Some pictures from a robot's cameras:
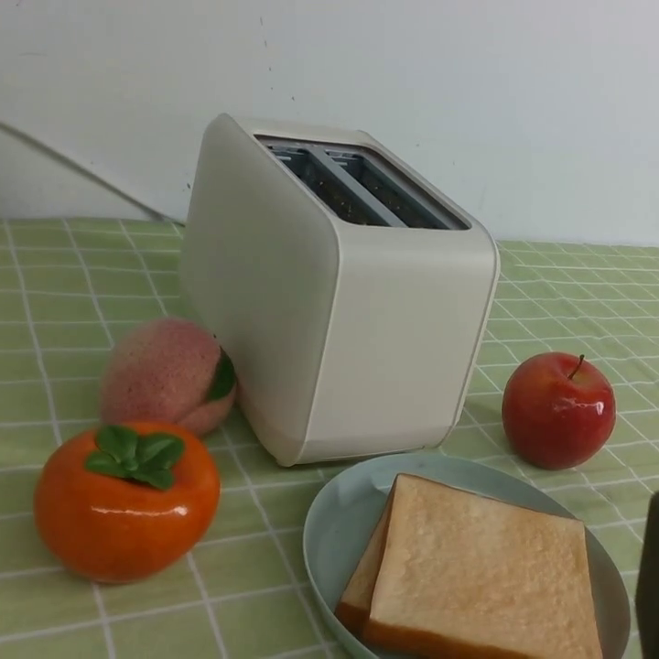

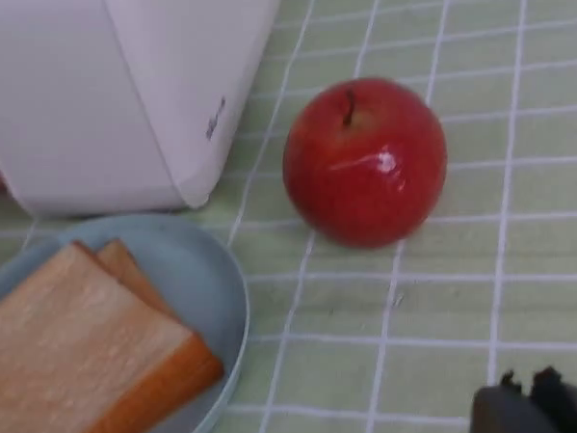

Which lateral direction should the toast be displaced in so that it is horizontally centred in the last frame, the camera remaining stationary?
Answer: right
